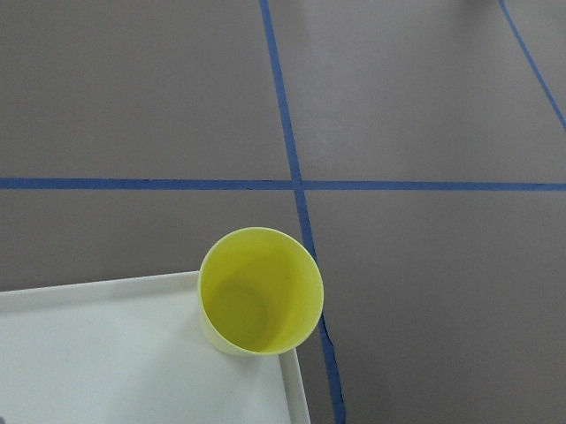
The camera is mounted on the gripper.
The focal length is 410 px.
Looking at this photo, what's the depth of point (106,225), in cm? 31.2
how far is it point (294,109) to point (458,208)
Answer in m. 0.196
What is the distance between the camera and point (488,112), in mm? 504
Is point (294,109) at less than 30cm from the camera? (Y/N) N
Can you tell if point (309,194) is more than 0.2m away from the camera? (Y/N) Y
